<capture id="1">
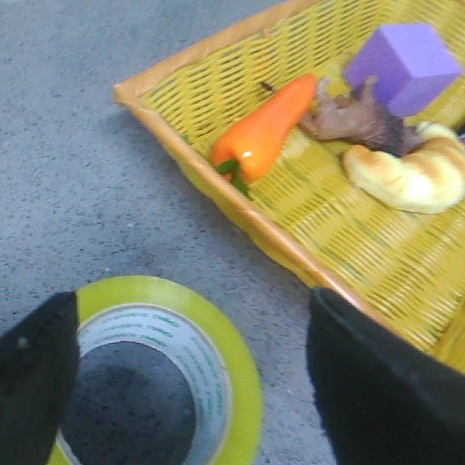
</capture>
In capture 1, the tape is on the left.
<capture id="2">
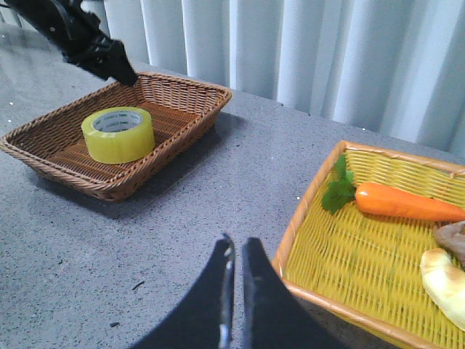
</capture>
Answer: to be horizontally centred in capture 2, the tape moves right.
